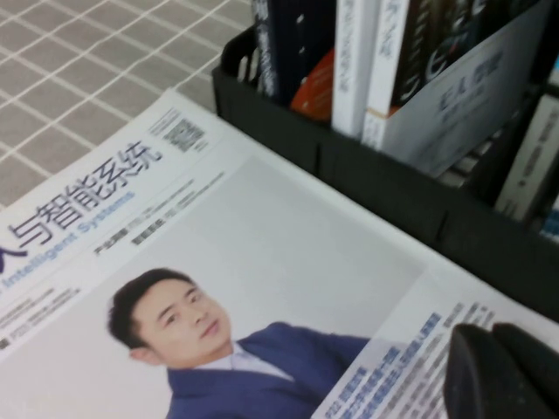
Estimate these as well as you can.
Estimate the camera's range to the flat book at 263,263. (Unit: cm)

30.1 centimeters.

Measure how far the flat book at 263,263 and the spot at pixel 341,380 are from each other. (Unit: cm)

7.8 centimeters.

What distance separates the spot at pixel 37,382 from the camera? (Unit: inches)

10.3 inches.

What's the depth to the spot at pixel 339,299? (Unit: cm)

28.8 centimeters.

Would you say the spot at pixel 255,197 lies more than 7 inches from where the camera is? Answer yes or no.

Yes.

